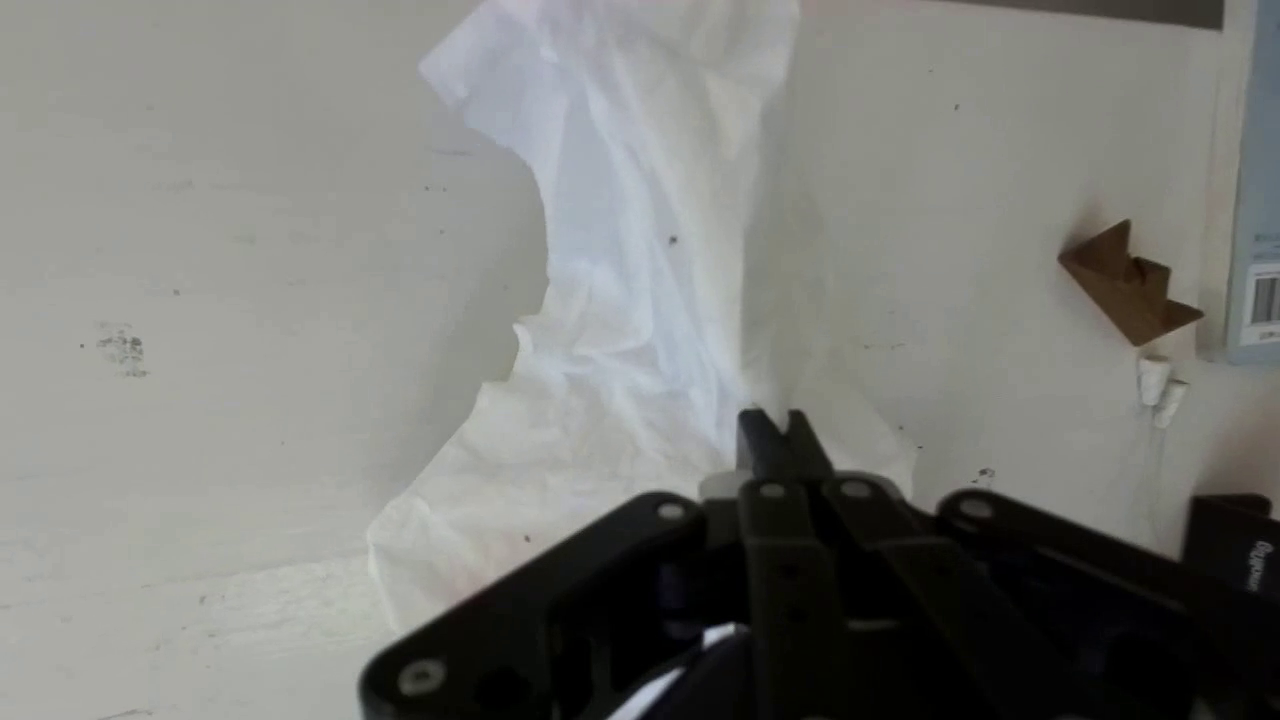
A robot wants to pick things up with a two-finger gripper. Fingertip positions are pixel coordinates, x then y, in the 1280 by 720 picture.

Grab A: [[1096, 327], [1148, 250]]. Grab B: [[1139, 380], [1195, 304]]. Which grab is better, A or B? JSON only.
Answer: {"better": "A", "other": "slips"}

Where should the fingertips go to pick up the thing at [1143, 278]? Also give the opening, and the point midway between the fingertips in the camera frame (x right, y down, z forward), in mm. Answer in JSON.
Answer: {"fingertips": [[1095, 330], [1151, 248]], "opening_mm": 44, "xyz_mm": [205, -32, 314]}

